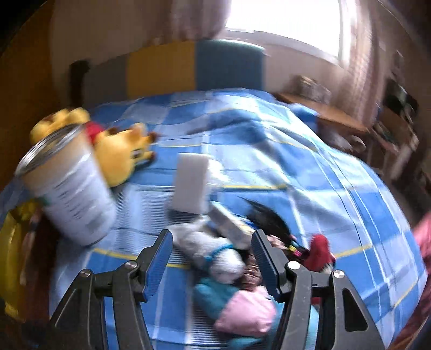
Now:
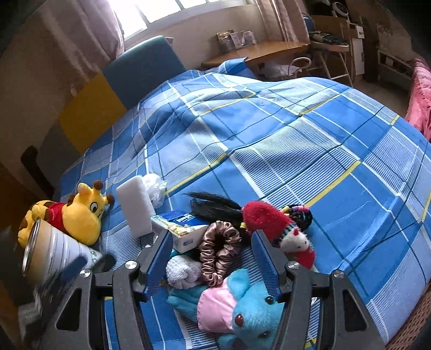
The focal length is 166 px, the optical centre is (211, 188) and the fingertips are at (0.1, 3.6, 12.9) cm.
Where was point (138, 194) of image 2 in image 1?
[201, 172]
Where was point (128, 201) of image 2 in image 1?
[186, 172]
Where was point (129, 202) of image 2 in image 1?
[187, 174]
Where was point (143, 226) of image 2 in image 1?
[190, 203]
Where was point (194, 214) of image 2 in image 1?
[251, 219]
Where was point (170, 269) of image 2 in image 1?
[222, 259]
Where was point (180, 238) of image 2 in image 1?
[245, 234]
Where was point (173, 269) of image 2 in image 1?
[226, 260]
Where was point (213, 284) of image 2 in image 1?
[250, 288]
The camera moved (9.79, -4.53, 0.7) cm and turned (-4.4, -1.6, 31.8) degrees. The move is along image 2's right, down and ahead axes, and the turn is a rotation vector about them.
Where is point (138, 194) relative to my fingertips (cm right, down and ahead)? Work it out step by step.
Same point in image 1: (201, 172)
Lens distortion: too large to triangulate
Depth ~ 25.5 cm
Right of the camera ~ -12.1 cm
Down from the camera ~ 1.0 cm
From the fingertips = (right, down, depth) - fingertips = (-12.1, 1.0, 25.5) - (0.1, 3.6, 12.9) = (-12.2, -2.6, 12.6) cm
Would the fingertips close on that exact spot? no
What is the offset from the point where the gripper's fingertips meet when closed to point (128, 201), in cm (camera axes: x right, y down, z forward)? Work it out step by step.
Same point in image 1: (186, 172)
Lens distortion: too large to triangulate
Depth ~ 25.9 cm
Right of the camera ~ -14.4 cm
Down from the camera ~ 2.3 cm
From the fingertips = (right, down, depth) - fingertips = (-14.4, 2.3, 25.9) - (0.1, 3.6, 12.9) = (-14.5, -1.3, 13.0) cm
Would the fingertips close on that exact spot? no
